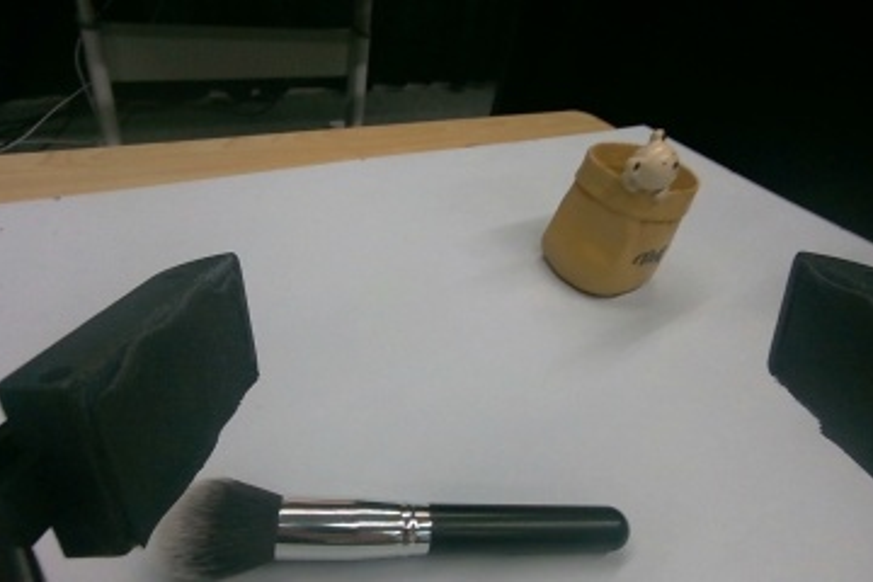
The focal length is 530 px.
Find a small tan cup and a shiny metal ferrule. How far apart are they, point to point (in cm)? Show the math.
Small tan cup: at (609, 236), depth ≈ 31.8 cm
Shiny metal ferrule: at (331, 527), depth ≈ 17.3 cm
Difference in the image plane ≈ 17.0 cm
Depth difference = 31.8 - 17.3 = 14.5 cm
Straight-line distance = √(difference in the image plane² + depth difference²) = √(17.0² + 14.5²) = 22.3 cm
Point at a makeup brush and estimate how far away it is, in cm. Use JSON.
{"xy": [234, 527], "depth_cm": 16.5}
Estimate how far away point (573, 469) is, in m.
0.233
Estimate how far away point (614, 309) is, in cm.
33.9
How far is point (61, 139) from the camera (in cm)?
152.7
